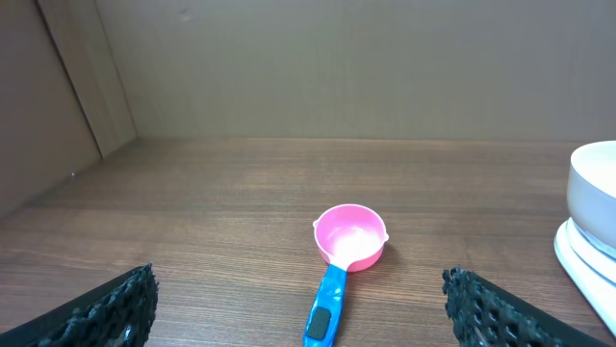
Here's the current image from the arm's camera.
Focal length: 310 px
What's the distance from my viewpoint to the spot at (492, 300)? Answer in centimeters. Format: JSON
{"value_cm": 7.7}
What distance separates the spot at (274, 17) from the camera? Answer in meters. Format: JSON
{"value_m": 0.536}
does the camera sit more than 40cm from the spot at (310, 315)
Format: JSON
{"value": false}
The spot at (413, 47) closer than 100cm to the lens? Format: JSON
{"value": true}
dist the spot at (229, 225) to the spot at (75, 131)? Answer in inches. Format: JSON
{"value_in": 14.6}
